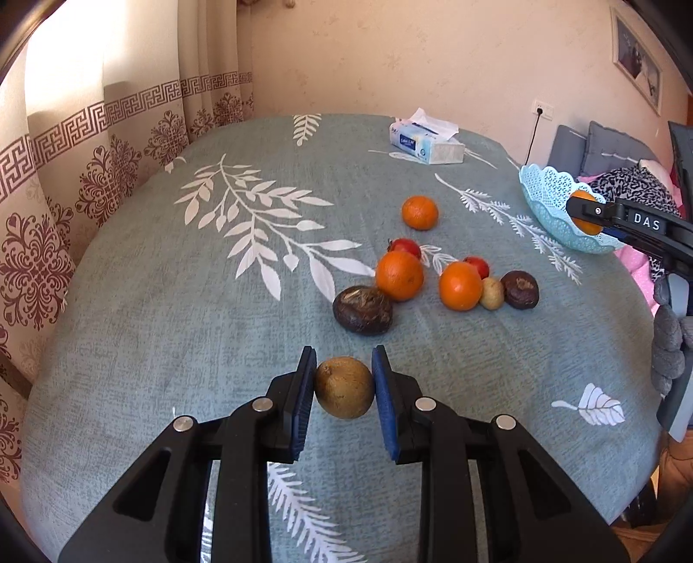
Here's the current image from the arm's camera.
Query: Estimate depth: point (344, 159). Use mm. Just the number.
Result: 398
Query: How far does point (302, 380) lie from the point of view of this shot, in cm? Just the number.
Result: 9.1
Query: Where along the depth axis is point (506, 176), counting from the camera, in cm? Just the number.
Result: 42.8
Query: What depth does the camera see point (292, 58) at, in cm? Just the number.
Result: 82.6
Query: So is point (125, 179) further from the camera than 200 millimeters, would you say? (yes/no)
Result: Yes.
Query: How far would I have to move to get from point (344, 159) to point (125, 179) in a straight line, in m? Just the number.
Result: 0.447
